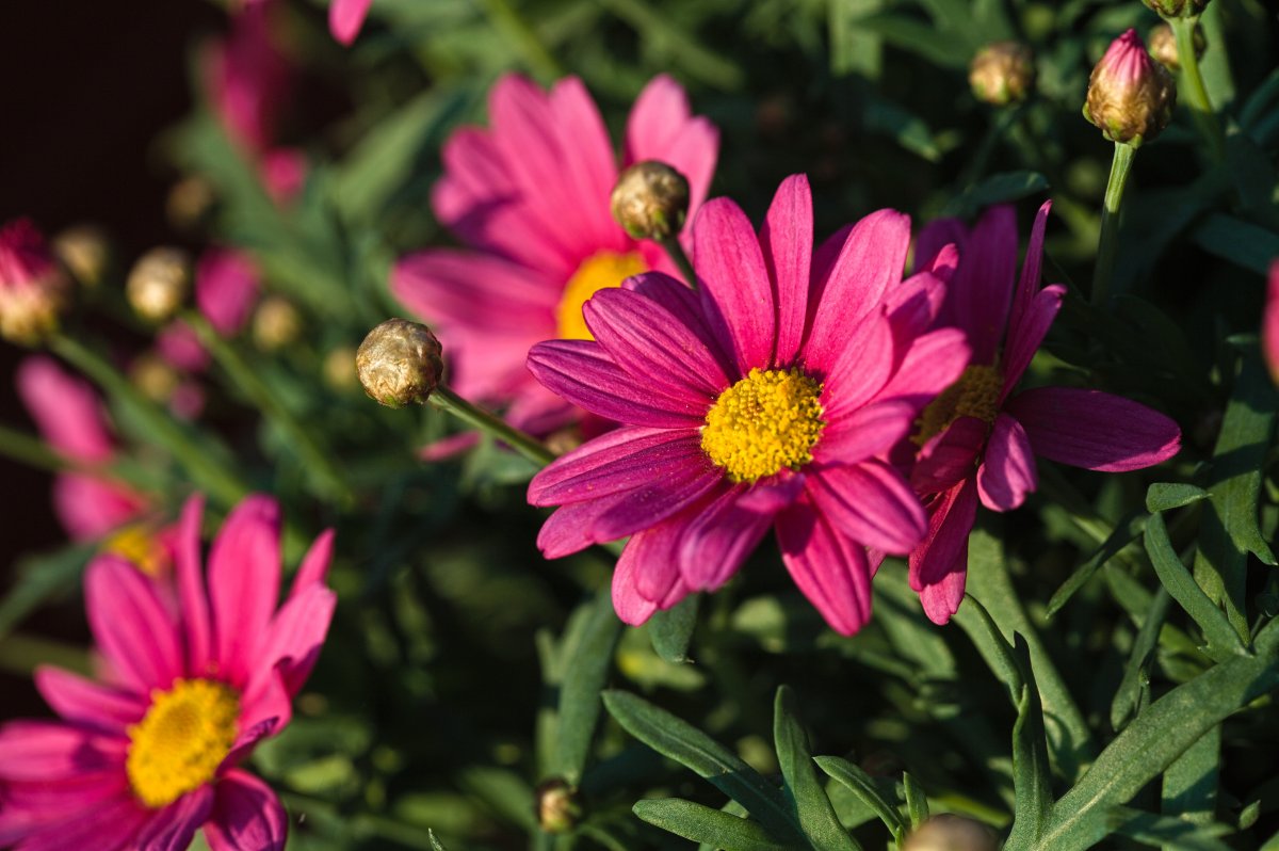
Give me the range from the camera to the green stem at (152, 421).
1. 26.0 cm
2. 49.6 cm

1.

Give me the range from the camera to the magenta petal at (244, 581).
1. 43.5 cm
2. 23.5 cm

2.

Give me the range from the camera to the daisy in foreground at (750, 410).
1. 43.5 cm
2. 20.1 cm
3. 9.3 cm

2.

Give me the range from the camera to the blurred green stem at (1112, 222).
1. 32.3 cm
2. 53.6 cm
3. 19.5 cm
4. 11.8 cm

3.

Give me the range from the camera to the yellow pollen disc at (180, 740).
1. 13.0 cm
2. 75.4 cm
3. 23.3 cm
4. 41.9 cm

3.

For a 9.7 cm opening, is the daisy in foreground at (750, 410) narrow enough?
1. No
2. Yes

2.

